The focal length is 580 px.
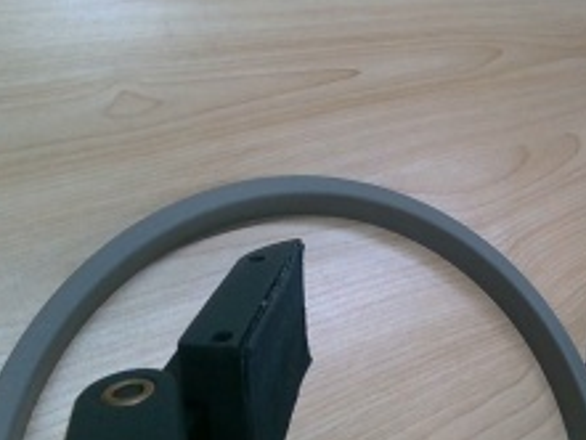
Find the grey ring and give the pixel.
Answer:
(369,202)

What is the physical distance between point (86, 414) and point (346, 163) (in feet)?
0.616

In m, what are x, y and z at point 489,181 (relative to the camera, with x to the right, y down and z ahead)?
(0.093, -0.019, 0.264)

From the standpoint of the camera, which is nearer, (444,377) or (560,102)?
(444,377)

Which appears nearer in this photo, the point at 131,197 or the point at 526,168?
the point at 131,197

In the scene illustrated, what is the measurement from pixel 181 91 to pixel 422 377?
0.473 feet

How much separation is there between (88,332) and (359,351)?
0.088m

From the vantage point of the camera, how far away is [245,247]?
8.42 inches

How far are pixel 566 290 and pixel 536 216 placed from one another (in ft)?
0.127

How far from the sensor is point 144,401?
6.9 centimetres

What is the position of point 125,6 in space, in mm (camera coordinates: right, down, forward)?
(-64, -85, 250)

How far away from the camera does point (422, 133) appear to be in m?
0.265

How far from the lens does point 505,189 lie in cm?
26.4

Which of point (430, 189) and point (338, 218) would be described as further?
point (430, 189)

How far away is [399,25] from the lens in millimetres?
296

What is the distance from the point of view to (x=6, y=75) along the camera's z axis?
0.221 meters

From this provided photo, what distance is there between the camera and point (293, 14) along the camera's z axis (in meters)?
0.276

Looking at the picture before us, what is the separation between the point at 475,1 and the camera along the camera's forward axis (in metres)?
0.327
